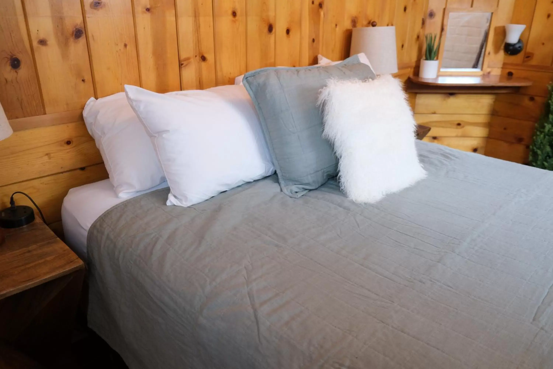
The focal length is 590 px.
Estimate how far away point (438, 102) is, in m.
4.25
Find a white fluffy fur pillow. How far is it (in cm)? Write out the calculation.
Pixel: (371, 136)
Opposite edges: (355, 80), (387, 193)
Size in pixels = sqrt((387 - 355)^2 + (193 - 80)^2) = 117 px
Real size: about 48.4 cm
Depth = focal length * real size / size in pixels = 590 * 48.4 / 117 = 244.1 cm
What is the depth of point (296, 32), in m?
3.24
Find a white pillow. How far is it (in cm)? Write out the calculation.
Pixel: (203, 139)
Opposite edges: (125, 92), (269, 175)
Size in pixels = sqrt((269 - 125)^2 + (175 - 92)^2) = 166 px
Real size: about 66.1 cm
Depth = focal length * real size / size in pixels = 590 * 66.1 / 166 = 234.9 cm
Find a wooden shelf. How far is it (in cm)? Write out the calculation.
Pixel: (467, 84)
Opposite edges: (407, 84), (531, 83)
Size in pixels = sqrt((531 - 407)^2 + (84 - 83)^2) = 124 px
Real size: about 84.0 cm
Depth = focal length * real size / size in pixels = 590 * 84.0 / 124 = 399.7 cm
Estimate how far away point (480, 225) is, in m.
2.21
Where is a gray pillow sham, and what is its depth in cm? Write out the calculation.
Pixel: (298, 120)
Opposite edges: (296, 197), (300, 67)
Size in pixels = sqrt((300 - 296)^2 + (197 - 67)^2) = 130 px
Real size: about 53.7 cm
Depth = focal length * real size / size in pixels = 590 * 53.7 / 130 = 243.7 cm
